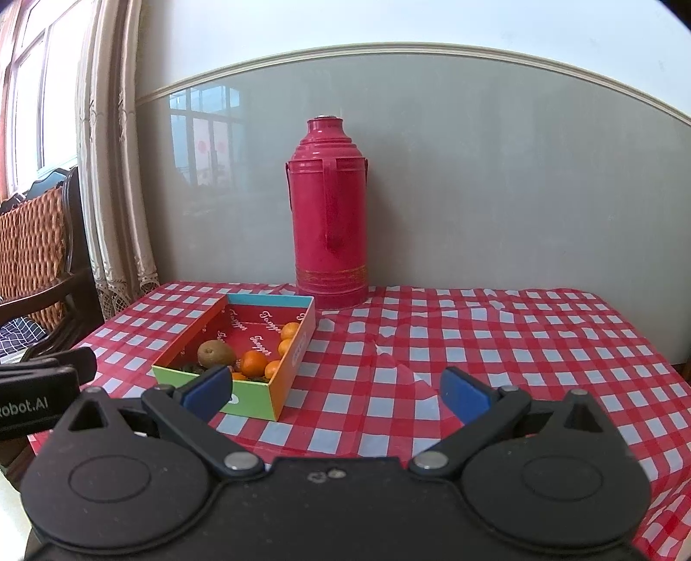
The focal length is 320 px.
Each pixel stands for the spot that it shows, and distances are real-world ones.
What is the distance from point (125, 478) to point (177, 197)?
33.78 inches

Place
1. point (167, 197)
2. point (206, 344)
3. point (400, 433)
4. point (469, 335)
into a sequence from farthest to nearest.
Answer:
point (167, 197) > point (469, 335) > point (206, 344) > point (400, 433)

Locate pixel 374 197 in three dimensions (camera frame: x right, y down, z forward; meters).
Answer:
(0.080, -0.204, 0.664)

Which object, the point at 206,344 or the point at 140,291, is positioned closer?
the point at 206,344

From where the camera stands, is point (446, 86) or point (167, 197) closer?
point (446, 86)

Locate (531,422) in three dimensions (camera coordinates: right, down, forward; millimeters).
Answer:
(56, 37, 75)

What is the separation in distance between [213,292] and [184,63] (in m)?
0.624

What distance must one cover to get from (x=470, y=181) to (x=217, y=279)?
665 mm

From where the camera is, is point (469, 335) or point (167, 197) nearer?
point (469, 335)

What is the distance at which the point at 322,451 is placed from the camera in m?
0.303

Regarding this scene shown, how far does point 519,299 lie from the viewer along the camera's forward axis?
601mm

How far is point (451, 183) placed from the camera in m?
0.620

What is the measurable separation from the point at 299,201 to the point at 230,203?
264mm

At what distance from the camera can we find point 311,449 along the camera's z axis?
306 mm

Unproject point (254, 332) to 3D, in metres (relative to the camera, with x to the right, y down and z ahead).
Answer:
(-0.142, 0.066, 0.536)

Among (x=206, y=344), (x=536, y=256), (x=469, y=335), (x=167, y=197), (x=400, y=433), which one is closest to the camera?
(x=400, y=433)

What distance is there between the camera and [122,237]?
713 mm

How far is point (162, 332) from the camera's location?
53.5 centimetres

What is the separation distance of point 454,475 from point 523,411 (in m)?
0.035

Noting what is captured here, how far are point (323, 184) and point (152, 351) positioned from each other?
0.404m

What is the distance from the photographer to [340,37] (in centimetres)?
54.4

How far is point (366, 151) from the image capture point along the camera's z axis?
631mm

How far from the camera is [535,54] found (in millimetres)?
462
